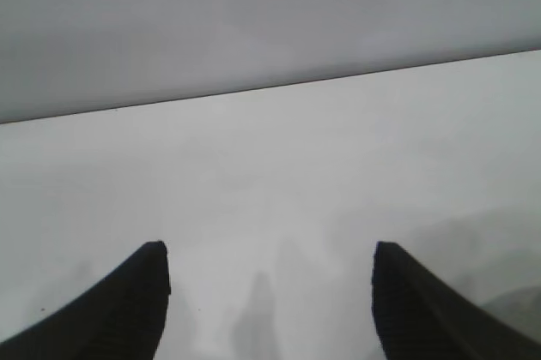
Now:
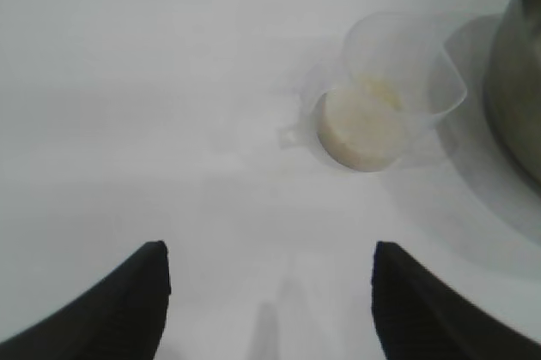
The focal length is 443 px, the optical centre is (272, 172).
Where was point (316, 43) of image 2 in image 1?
out of view
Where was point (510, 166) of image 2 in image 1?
out of view
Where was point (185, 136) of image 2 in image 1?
out of view
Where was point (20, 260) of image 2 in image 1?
out of view
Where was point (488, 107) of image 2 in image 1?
out of view
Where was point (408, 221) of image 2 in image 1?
out of view
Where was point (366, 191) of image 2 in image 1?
out of view
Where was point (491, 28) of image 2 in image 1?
hidden
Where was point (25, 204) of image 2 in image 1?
out of view
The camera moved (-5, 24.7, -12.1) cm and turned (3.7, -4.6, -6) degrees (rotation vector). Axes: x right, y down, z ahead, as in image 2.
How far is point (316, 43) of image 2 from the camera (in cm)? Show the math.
Same point in image 1: out of view, so can't triangulate
Estimated depth ≈ 33.4 cm
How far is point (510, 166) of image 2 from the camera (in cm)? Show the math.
Same point in image 1: out of view, so can't triangulate
Estimated depth ≈ 31.1 cm
